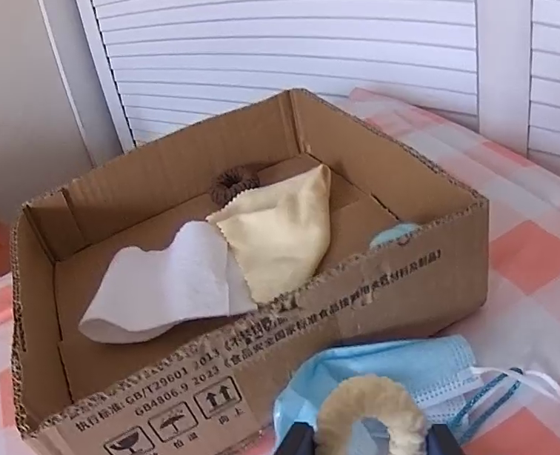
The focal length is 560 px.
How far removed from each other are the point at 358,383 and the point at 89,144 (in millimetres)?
1007

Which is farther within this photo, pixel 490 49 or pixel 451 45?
pixel 451 45

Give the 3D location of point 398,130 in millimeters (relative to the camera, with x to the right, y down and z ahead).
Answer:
(110, -93, 510)

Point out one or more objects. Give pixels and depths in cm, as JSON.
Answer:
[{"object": "yellow cloth", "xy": [281, 234], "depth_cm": 36.6}, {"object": "white cloth", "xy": [163, 282], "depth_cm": 34.8}, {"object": "brown scrunchie", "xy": [233, 184], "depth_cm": 46.0}, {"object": "cardboard box", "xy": [259, 371], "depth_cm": 24.8}]

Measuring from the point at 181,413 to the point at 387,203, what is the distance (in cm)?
21.1

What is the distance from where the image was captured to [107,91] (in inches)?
39.40

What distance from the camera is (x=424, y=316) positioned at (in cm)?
28.3

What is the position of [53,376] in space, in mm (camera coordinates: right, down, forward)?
(-132, 80, 290)

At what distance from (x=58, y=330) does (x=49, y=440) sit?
15.6cm

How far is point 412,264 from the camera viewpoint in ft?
0.855

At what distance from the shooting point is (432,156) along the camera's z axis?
462mm

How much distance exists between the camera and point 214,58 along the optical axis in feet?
2.506

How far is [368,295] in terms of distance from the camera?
0.257 meters

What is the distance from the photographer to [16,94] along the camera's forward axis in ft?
2.972

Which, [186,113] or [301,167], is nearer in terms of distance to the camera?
[301,167]

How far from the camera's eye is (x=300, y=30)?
2.088 ft

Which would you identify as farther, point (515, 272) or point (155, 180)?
point (155, 180)

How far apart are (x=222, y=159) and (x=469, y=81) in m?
0.258
